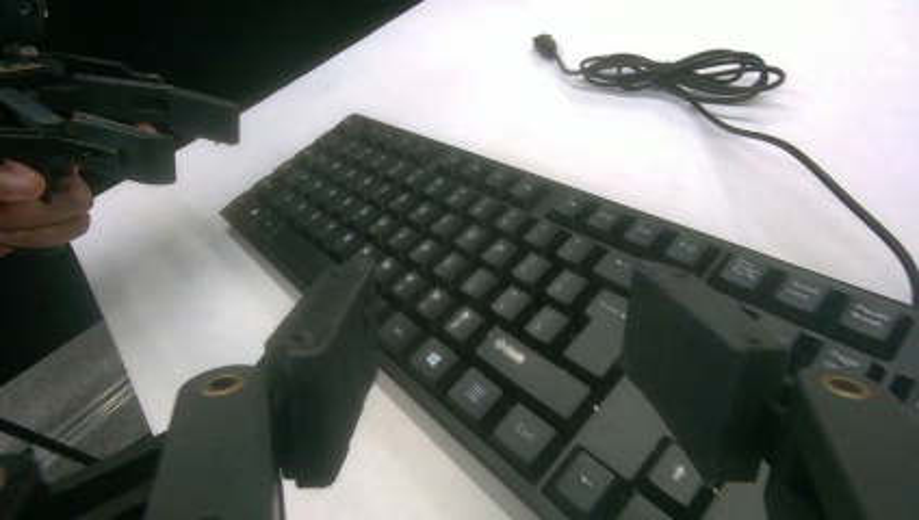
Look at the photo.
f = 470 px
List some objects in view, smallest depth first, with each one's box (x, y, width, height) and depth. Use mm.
1. black computer keyboard: [221, 115, 698, 405]; 206 mm
2. coiled black USB cable: [533, 35, 386, 273]; 287 mm

